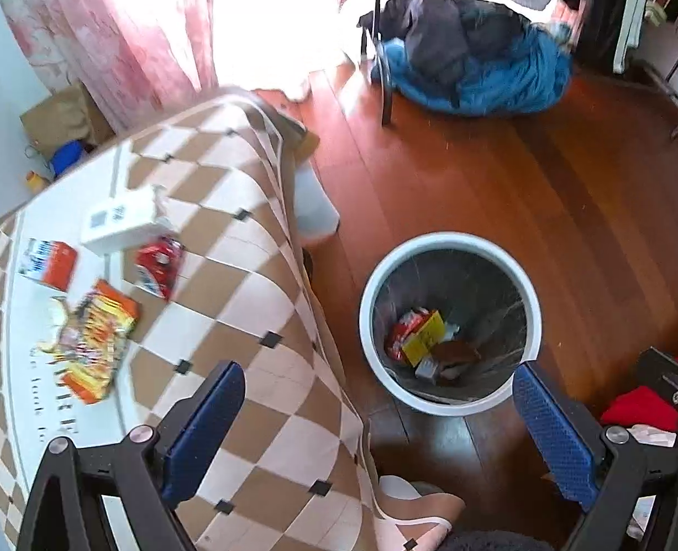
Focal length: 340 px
**Question:** Depth-wise, pixel [263, 149] or the floor at pixel [568, 200]: which comes first?
**Answer:** Going with pixel [263, 149].

**Question:** Does the gap between the lens and the orange crinkled snack bag at pixel [93, 339] exceed 600 mm?
**Answer:** No.

**Question:** Which is closer to the camera if you compare the desk at pixel [159, 264] and pixel [320, 29]?
**Answer:** The closer one is the desk at pixel [159, 264].

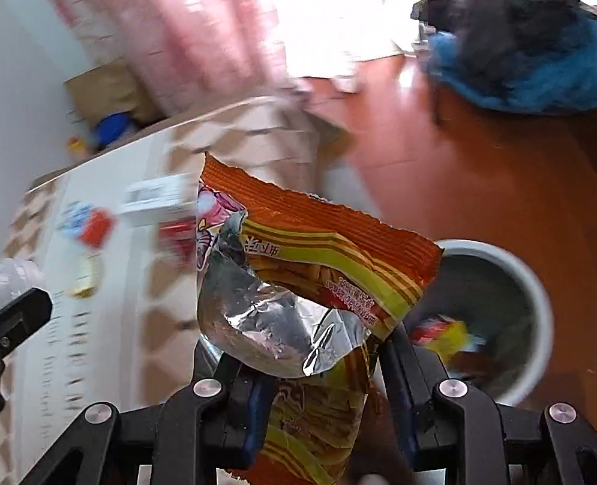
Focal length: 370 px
**Question:** Depth-wise, pixel [183, 0] or the white round trash bin at pixel [541, 295]: which comes first?
**Answer:** Going with the white round trash bin at pixel [541, 295].

**Question:** Does the gap between the lens and pixel [344, 340] exceed 100 mm?
**Answer:** No.

**Question:** Which is closer to the camera if you compare pixel [306, 84] and pixel [297, 111]?
**Answer:** The closer one is pixel [297, 111].

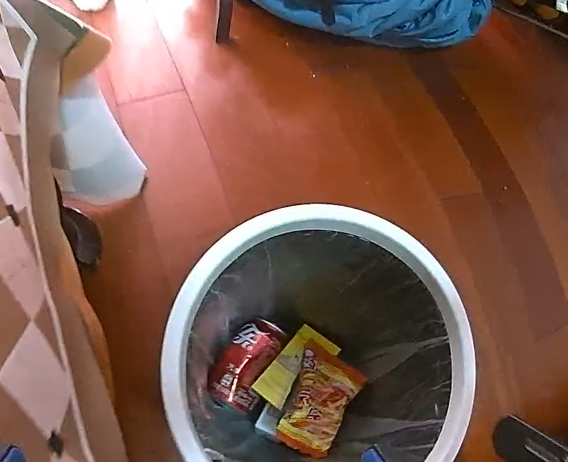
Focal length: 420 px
**Question:** Depth-wise, the white-rimmed bin at pixel [456, 341] or pixel [19, 388]: which comes first?
**Answer:** Going with pixel [19, 388].

**Question:** Does the gap between the lens and the yellow card at pixel [287, 365] exceed 200 mm?
**Answer:** Yes.

**Question:** Which is closer to the camera if you compare pixel [155, 45] and the red can at pixel [246, 365]?
**Answer:** The closer one is the red can at pixel [246, 365].

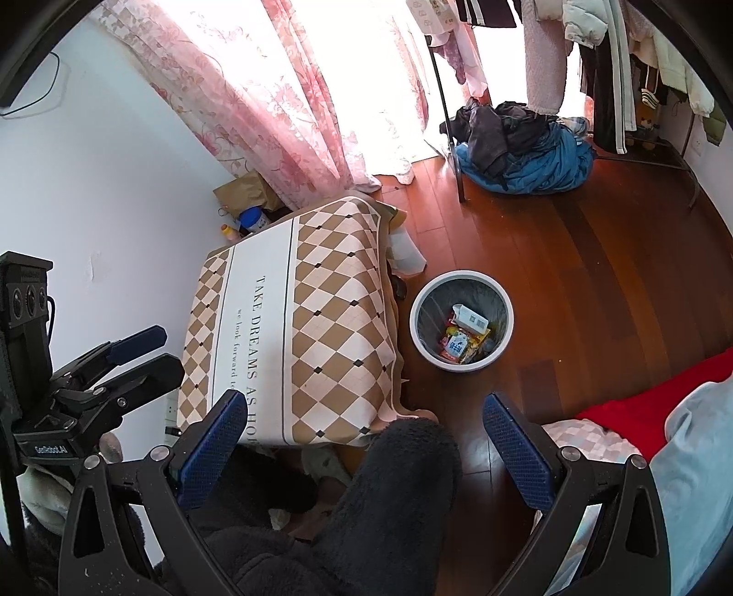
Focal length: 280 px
**Question:** Depth-wise, the white round trash bin at pixel [422, 339] or pixel [320, 361]: which comes first?
**Answer:** Going with pixel [320, 361].

**Question:** Does the gap between the lens and pixel [358, 395] exceed 280 mm?
**Answer:** Yes.

**Question:** Which is closer to the camera if you compare the white carton at pixel [471, 319] and the checked cloth at pixel [293, 321]?
**Answer:** The closer one is the checked cloth.

